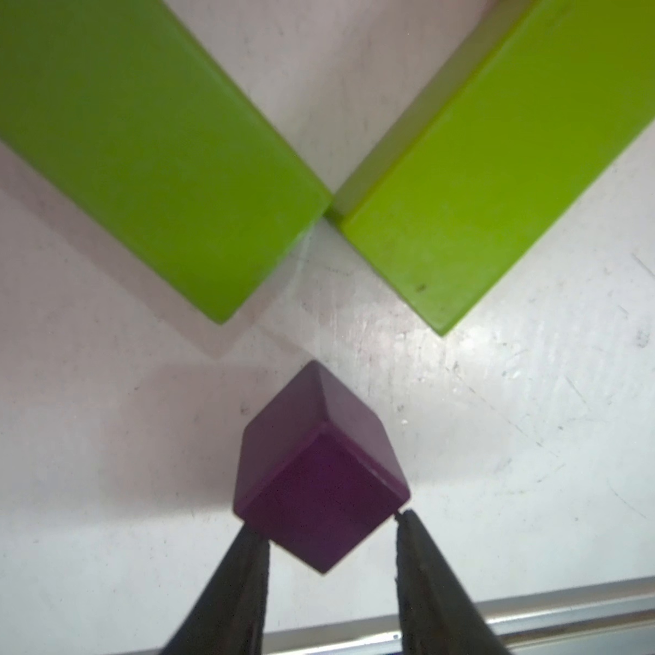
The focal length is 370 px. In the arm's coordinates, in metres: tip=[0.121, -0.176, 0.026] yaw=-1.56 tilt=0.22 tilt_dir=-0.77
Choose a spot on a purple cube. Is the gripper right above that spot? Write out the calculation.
Purple cube: at (319, 470)
Going straight down, the gripper lands at: (327, 529)
Gap right in the image ≈ -0.003 m
Gap up in the image ≈ 0.025 m
Image right, in the arm's axes = (cos(yaw), sin(yaw)) = (cos(-1.56), sin(-1.56)) = (0.011, -1.000)
Image up, in the arm's axes = (-sin(yaw), cos(yaw)) = (1.000, 0.011)
Move = gap right × image right + gap up × image up = -0.003 × (0.011, -1.000) + 0.025 × (1.000, 0.011) = (0.025, 0.003) m
Goal = tip + move = (0.121, -0.176) + (0.025, 0.003) = (0.146, -0.173) m
Distance to move = √(0.025² + 0.003²) = 0.025 m
Lined up (within 0.02 m)? 0.025 ≥ 0.02, so no
